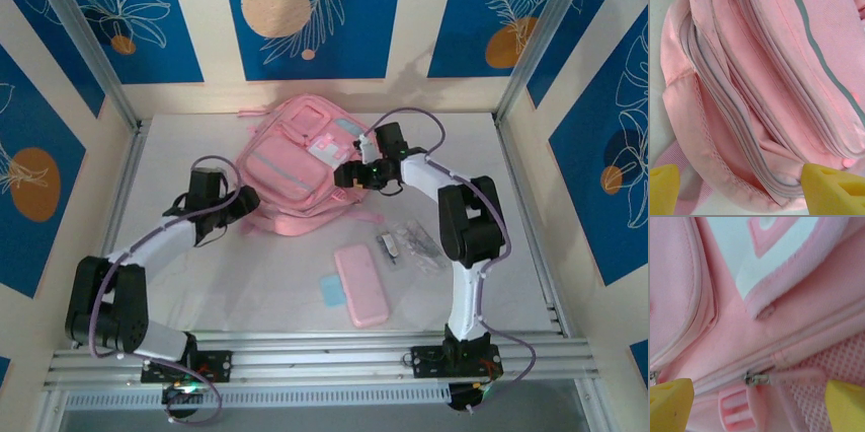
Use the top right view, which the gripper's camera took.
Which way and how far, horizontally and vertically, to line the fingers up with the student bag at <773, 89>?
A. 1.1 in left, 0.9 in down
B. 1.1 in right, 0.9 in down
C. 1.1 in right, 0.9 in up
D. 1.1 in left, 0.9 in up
C.
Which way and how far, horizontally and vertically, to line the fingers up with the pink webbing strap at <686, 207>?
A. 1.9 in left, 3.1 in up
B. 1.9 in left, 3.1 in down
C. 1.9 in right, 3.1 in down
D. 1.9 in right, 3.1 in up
B.
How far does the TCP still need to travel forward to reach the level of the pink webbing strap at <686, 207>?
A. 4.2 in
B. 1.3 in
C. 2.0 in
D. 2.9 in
B.
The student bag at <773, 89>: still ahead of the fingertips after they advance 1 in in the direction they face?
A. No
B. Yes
B.
